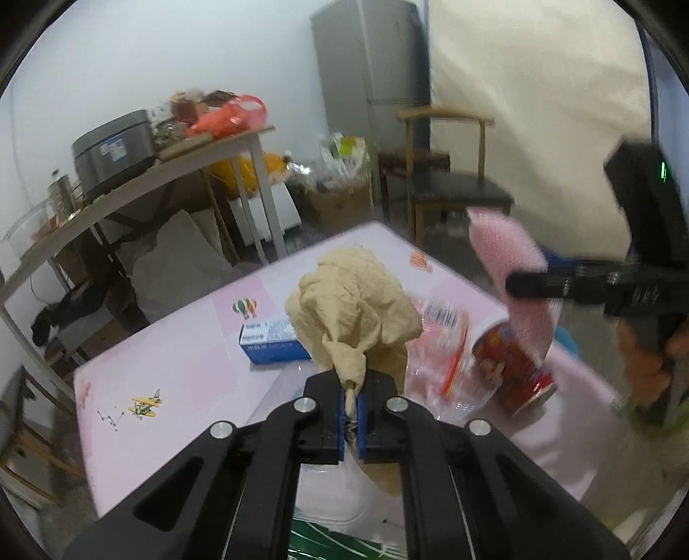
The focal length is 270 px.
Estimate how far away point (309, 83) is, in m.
1.565
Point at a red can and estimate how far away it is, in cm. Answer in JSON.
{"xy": [522, 384], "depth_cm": 18.4}
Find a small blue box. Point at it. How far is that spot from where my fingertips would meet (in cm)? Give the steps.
Where the fingertips would meet: pixel (344, 358), depth: about 13.1 cm
Small blue box: pixel (264, 341), depth: about 28.4 cm
Ahead = object depth - fingertip depth = 28.4 - 13.1 = 15.3 cm
Right of the fingertips: about -9.0 cm
Down from the fingertips: about 2.3 cm
Distance = sqrt(ahead^2 + right^2 + down^2) = sqrt(15.3^2 + (-9.0)^2 + 2.3^2) = 17.9 cm
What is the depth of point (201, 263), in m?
1.143
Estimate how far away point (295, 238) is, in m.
1.569
